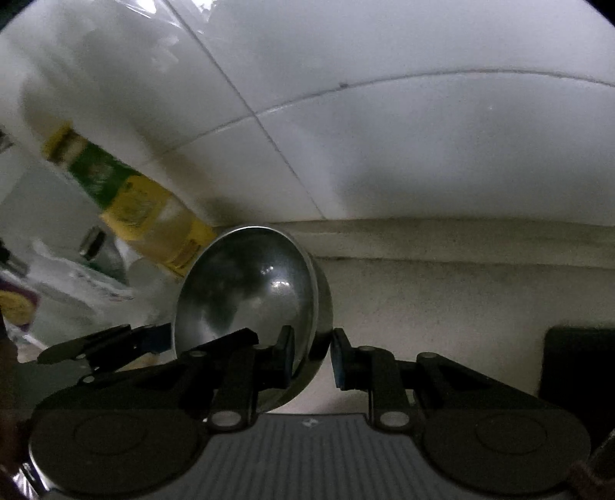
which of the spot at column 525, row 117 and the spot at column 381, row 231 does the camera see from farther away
the spot at column 381, row 231
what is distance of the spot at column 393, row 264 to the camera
10 inches
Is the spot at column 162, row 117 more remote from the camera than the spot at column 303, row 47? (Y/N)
Y
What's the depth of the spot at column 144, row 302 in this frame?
12 inches
